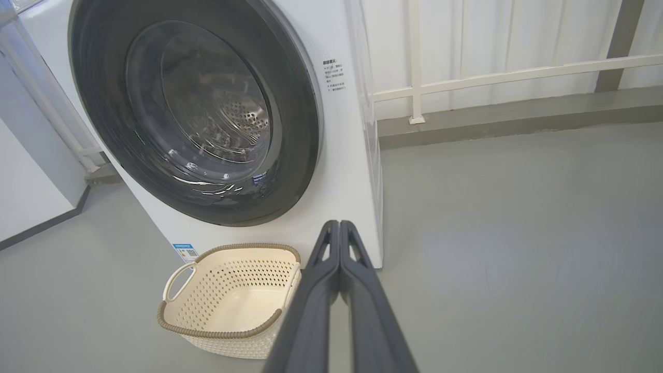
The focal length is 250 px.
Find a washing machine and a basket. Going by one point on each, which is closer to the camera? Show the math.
Washing machine: at (217, 86), depth ≈ 45.8 cm
Basket: at (224, 311), depth ≈ 60.5 cm
Depths: 45.8 < 60.5
Closer: washing machine
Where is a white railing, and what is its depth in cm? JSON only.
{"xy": [608, 62], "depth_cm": 78.8}
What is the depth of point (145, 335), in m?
0.584
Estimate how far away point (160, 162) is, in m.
0.534
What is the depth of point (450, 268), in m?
0.543
